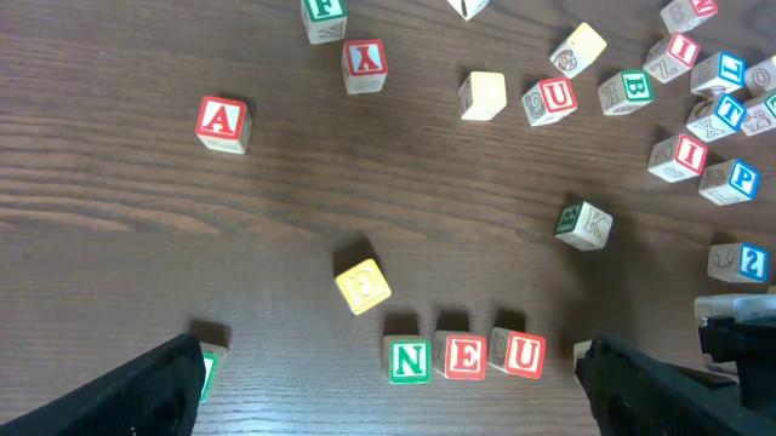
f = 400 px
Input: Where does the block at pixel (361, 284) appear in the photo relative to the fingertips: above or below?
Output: Above
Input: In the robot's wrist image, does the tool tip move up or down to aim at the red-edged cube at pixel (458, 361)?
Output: Down
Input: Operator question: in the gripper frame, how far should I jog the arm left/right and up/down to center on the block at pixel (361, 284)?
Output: Left: 2.0 cm, then down: 9.2 cm
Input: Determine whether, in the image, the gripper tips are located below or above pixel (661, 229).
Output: Below
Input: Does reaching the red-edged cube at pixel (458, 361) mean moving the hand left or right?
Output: Right
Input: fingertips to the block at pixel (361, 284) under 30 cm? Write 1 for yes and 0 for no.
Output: 1
